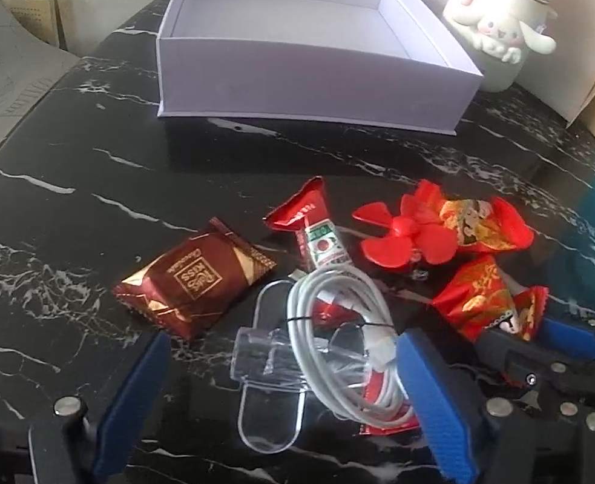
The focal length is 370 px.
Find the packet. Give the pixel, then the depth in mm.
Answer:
(485, 302), 156 mm

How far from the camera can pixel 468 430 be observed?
68mm

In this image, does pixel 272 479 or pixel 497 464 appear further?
pixel 272 479

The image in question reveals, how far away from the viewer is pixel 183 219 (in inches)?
7.52

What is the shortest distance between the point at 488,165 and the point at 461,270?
0.433 feet

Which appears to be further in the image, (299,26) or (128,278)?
(299,26)

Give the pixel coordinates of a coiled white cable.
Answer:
(340,341)

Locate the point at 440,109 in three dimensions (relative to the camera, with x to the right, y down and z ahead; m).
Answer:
(0.107, -0.097, 0.251)

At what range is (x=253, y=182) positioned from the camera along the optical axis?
0.21 metres

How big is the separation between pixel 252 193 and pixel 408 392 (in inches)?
5.53

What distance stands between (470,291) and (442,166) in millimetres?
119

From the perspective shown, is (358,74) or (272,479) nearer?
(272,479)

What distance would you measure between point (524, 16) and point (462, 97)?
0.12 metres

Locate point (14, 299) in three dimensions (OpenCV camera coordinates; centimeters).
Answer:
(-14.4, 3.1, 14.8)

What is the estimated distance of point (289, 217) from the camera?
0.19 meters

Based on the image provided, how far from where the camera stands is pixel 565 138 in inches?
12.75

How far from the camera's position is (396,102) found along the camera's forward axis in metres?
0.24

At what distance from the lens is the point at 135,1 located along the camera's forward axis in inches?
24.94

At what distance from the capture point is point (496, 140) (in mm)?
285
